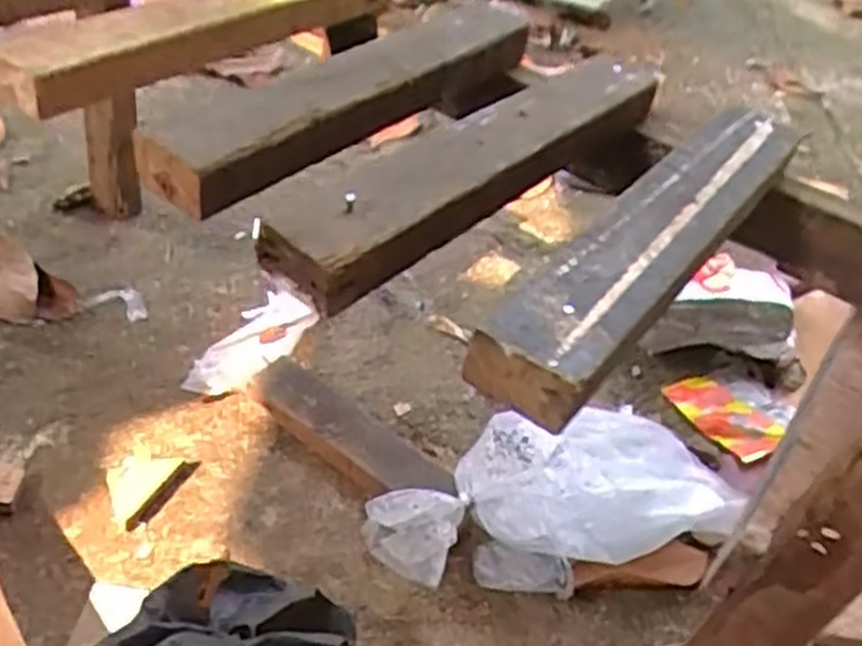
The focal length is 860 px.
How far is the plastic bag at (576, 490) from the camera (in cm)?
81.3
